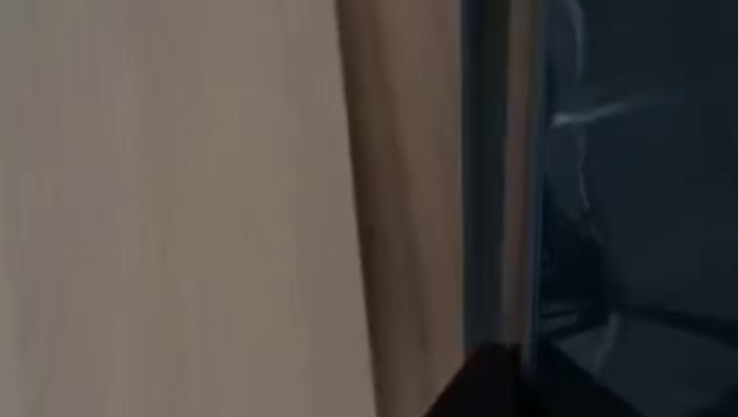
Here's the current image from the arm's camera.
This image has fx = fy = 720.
What depth would a depth sensor at the camera report for the point at (157, 56)?
26.5 centimetres
Give the depth of the point at (194, 221) relative to the camera.
25.9 centimetres
How far apart are the point at (232, 270) and the point at (393, 177) in real space, point to point?
7.0 centimetres
i need the depth for the point at (393, 177)
28.0 centimetres
How far is the point at (9, 115) from where the picture was taken?
27.9 centimetres
What's the depth of the point at (232, 270) in this frame?
25.5 centimetres
How far from the camera would you say the point at (29, 62) is?
27.7 centimetres
Range to the point at (402, 5)?
28.3 centimetres
